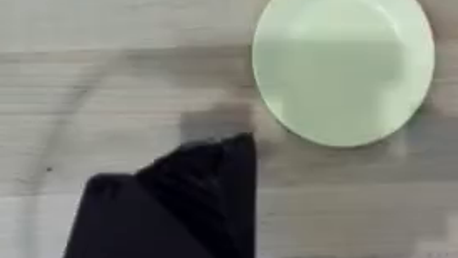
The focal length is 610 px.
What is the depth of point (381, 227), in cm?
39.2
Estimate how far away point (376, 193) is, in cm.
39.2
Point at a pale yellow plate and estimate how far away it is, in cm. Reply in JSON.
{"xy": [345, 46], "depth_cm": 38.9}
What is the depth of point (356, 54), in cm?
38.9
